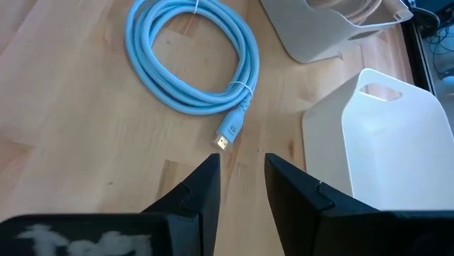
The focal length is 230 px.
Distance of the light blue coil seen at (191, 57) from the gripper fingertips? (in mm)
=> 159 mm
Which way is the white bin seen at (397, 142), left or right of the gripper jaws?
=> Right
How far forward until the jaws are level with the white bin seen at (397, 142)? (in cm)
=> 16.9 cm
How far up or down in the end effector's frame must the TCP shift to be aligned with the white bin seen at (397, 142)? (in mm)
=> 65 mm down
